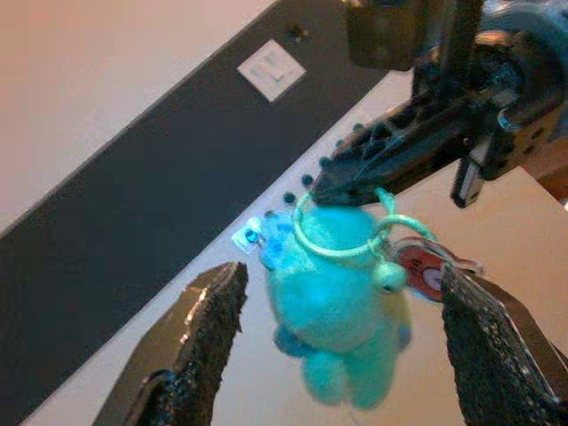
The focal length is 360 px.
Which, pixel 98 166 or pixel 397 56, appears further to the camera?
pixel 98 166

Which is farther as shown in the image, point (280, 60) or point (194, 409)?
point (280, 60)

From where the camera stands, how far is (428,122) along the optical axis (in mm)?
143

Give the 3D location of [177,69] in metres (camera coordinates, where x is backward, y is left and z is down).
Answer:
(-0.611, 0.188, -0.243)

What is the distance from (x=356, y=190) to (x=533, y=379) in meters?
0.094

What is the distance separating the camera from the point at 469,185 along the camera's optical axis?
169 millimetres

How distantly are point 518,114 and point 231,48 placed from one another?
56.8 centimetres

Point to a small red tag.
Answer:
[425,269]

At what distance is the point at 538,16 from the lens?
0.444 ft

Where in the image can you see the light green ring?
[342, 232]

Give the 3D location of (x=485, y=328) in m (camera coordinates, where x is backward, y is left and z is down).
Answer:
(-0.083, -0.046, 0.027)

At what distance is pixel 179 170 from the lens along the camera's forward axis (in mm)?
564

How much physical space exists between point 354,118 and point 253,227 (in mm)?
242

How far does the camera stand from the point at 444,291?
10.9 cm

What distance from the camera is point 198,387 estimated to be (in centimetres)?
7.8

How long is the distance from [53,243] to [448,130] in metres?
0.580

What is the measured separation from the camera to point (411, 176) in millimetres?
152

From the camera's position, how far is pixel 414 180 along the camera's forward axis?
0.155 meters
